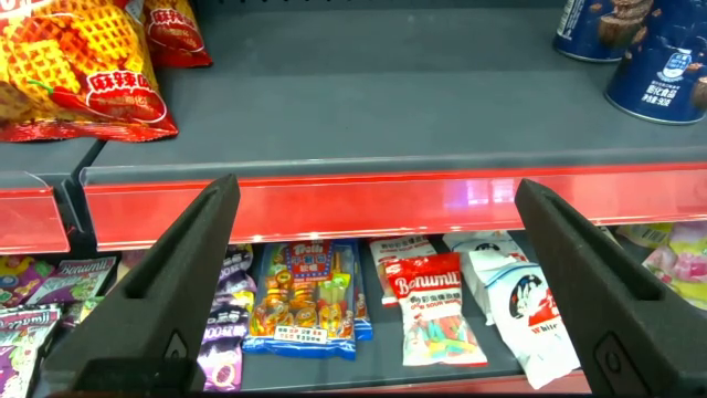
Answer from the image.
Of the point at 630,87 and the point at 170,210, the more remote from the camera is the point at 630,87.
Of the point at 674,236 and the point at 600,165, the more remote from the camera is the point at 674,236.
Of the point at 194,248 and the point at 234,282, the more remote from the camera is the point at 234,282.
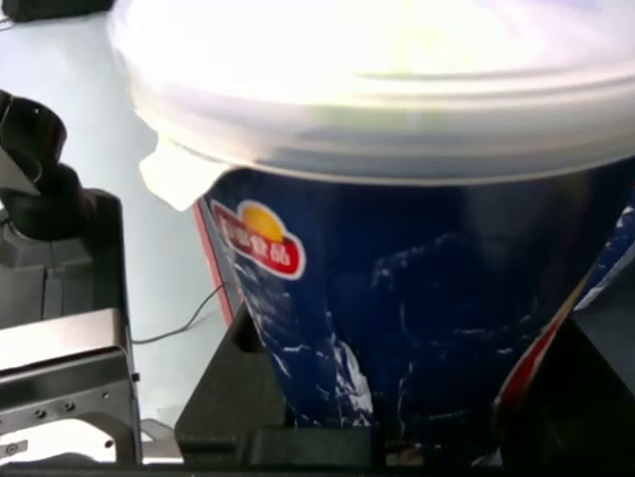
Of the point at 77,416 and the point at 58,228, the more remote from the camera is the point at 58,228.
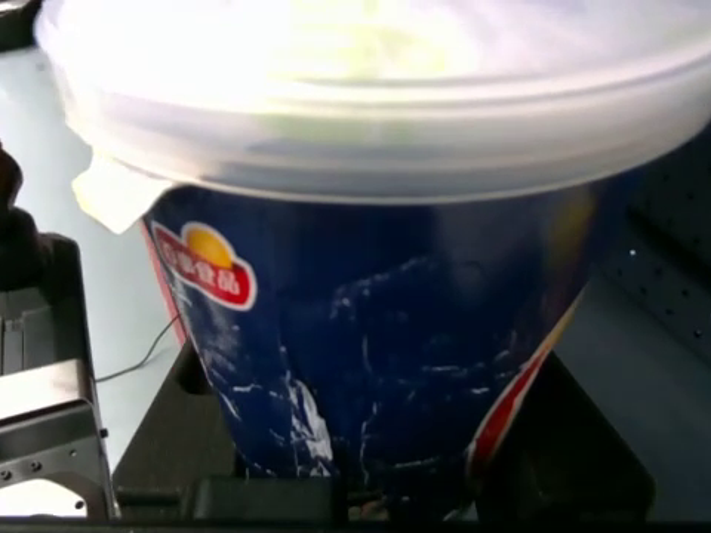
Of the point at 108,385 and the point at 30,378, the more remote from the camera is the point at 108,385.
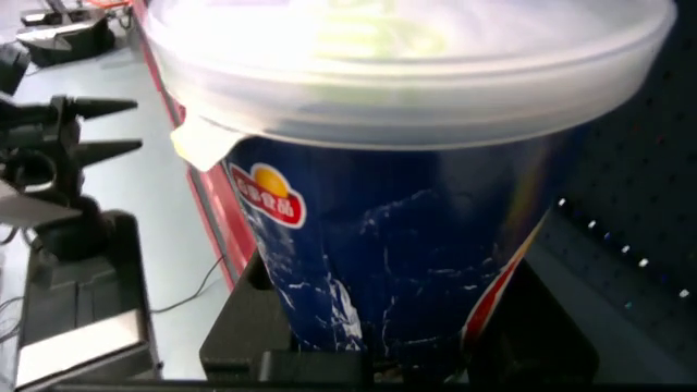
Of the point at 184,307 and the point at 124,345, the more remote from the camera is the point at 184,307.
